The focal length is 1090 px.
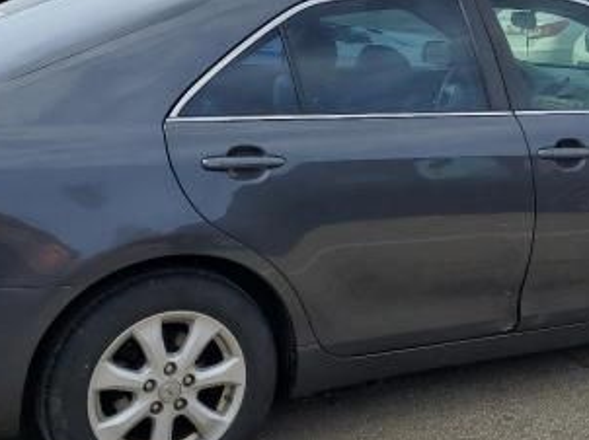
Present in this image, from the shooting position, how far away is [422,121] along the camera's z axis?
3.47 metres

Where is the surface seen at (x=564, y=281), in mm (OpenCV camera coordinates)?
(931, 211, 3733)

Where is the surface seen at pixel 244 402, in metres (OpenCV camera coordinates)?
(-0.15, 0.55, 3.29)

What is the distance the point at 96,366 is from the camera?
3028 millimetres

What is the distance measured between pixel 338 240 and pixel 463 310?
0.57 meters

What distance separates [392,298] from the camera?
11.3 feet

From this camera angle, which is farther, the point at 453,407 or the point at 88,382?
the point at 453,407

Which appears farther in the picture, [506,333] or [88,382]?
[506,333]

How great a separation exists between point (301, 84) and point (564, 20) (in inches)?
45.0

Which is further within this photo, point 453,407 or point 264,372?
point 453,407

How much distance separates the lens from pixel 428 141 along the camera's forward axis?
11.3ft

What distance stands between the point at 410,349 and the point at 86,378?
109 cm

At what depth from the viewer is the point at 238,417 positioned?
3.29 meters

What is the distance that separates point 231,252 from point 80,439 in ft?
2.19

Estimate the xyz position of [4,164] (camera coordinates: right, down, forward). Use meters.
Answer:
(-0.77, -0.15, 2.89)

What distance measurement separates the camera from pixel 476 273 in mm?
3548

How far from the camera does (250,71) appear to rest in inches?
129

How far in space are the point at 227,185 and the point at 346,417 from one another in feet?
3.70

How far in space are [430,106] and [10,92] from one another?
132 centimetres

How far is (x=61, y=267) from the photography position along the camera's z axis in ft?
9.52

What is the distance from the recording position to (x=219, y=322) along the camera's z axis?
317 cm
